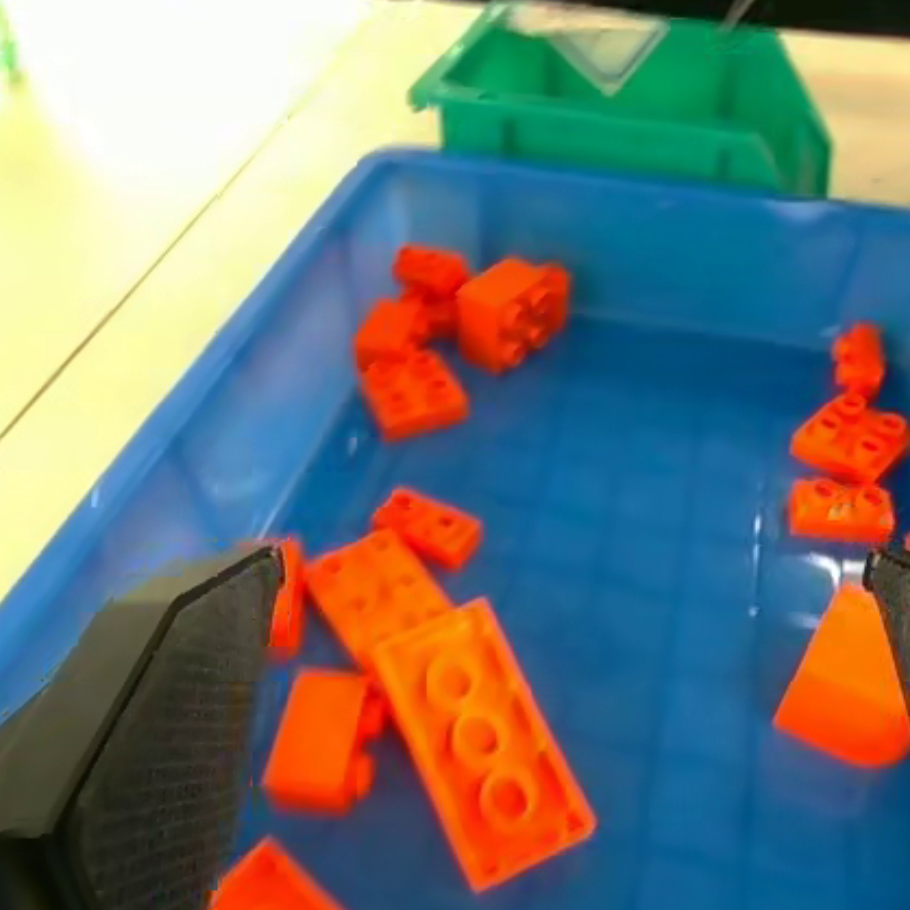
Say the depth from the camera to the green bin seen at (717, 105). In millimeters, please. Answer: 412 mm
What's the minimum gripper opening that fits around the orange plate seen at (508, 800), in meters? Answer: 0.030 m
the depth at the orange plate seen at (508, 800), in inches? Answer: 7.8 in
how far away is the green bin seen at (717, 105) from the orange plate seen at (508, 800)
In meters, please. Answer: 0.355 m
